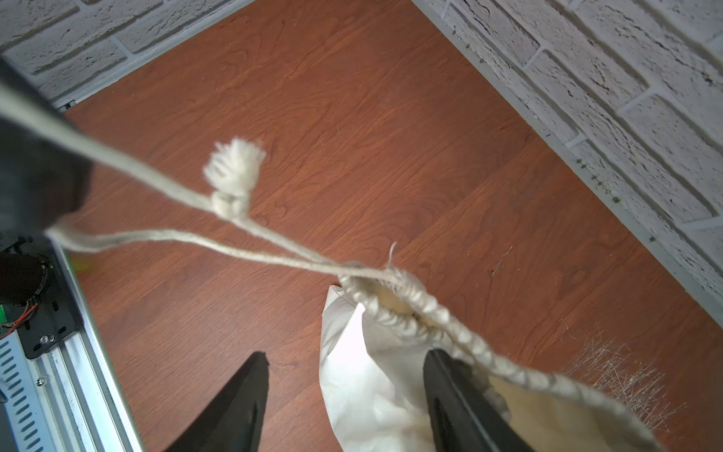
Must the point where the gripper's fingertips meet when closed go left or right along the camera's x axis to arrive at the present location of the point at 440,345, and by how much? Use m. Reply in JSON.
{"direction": "right", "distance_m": 0.035}

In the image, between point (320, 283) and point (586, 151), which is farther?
point (586, 151)

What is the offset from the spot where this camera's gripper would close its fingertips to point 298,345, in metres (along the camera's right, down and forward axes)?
(-0.069, 0.106, 0.251)

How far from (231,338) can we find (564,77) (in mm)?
601

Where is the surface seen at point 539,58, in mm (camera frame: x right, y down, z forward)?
(298, -237, 394)

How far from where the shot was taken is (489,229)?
0.39 meters

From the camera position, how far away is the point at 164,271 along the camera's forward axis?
369 mm

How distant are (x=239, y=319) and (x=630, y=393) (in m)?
0.53

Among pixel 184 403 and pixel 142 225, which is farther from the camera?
pixel 142 225

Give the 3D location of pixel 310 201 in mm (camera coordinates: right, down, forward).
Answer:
(-59, -30, 392)

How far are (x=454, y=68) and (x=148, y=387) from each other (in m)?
0.66

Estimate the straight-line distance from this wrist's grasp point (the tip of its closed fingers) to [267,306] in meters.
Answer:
0.29

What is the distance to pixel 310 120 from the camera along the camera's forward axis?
0.42 metres

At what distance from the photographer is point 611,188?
0.41m

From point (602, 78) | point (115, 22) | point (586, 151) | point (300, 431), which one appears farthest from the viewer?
point (115, 22)

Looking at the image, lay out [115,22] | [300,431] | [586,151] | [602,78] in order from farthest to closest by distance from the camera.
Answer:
1. [115,22]
2. [586,151]
3. [602,78]
4. [300,431]

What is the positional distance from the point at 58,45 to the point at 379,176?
0.57 m

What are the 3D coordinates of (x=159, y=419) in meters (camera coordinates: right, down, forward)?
(-0.244, 0.239, 0.327)

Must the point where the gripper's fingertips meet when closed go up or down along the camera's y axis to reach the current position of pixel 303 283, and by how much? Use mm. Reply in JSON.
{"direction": "down", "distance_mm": 31}

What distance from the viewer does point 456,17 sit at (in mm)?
467

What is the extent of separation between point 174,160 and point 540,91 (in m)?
0.60

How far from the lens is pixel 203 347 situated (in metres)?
0.35

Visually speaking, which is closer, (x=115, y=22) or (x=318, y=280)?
(x=318, y=280)

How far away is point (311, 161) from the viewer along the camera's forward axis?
0.41 m

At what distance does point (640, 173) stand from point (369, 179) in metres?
0.39

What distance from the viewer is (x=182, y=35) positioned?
478mm

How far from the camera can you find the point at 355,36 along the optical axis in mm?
466
